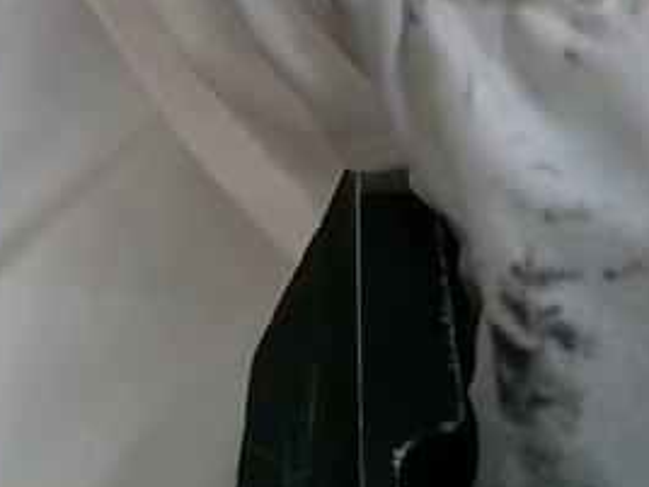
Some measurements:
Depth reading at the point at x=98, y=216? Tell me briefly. 21.6 cm.
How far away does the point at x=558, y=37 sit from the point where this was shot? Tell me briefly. 6.4 cm or so.
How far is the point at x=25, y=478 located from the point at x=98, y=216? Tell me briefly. About 5.5 cm, straight-line.
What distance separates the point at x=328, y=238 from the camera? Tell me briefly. 7.2 cm or so.
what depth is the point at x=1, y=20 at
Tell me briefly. That's 21.5 cm.
